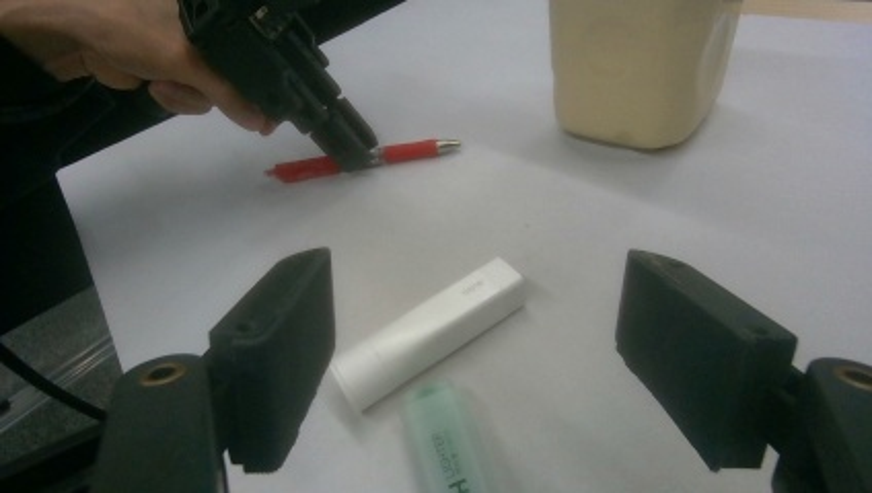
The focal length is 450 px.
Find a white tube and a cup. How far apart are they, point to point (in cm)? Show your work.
White tube: at (476, 302), depth: about 18.8 cm
Cup: at (640, 50), depth: about 22.3 cm
Gap across the image: about 14.9 cm
Depth gap = 22.3 - 18.8 = 3.5 cm
Total distance = sqrt(gap across the image^2 + depth gap^2) = sqrt(14.9^2 + 3.5^2) = 15.3 cm
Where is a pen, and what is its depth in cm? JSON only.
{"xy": [309, 169], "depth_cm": 32.5}
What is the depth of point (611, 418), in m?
0.16
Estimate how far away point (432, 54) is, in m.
0.44
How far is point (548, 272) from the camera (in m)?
0.22
